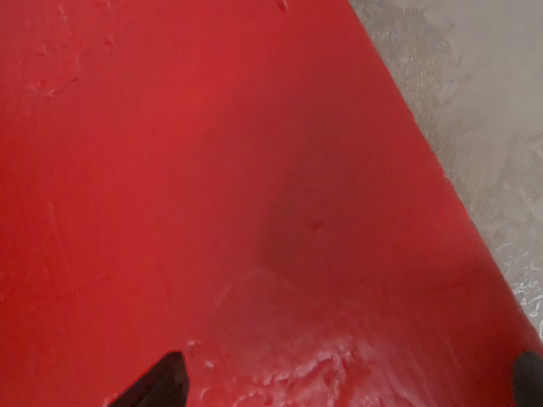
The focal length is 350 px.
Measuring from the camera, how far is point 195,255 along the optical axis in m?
0.146

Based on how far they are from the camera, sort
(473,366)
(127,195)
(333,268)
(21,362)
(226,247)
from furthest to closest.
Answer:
(21,362), (127,195), (226,247), (333,268), (473,366)

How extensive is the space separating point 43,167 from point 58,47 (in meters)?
0.052

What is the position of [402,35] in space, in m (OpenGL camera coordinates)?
(0.089, 0.107, -0.221)

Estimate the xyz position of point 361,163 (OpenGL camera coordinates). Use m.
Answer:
(0.031, 0.013, -0.117)

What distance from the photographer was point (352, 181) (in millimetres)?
117

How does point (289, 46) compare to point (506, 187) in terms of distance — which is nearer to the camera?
point (289, 46)

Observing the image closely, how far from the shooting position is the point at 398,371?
0.349ft

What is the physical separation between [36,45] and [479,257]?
8.33 inches

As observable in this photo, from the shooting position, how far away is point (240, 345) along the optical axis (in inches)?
5.30

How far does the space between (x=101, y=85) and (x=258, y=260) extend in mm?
103

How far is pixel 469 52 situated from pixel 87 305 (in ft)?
0.788

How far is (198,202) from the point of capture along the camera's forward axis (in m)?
0.147

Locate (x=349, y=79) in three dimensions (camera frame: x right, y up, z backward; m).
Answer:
(0.028, 0.042, -0.122)

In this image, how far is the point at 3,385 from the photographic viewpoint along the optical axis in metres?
0.189

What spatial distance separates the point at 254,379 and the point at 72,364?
0.279 ft

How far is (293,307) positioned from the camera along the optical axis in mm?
125

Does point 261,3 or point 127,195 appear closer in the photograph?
point 261,3

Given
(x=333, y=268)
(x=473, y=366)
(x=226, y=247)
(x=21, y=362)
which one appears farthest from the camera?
(x=21, y=362)

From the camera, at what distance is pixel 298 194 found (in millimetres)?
127

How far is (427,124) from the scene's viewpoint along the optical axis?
211 millimetres

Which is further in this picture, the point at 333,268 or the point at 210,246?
the point at 210,246

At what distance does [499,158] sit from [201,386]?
19.1 cm
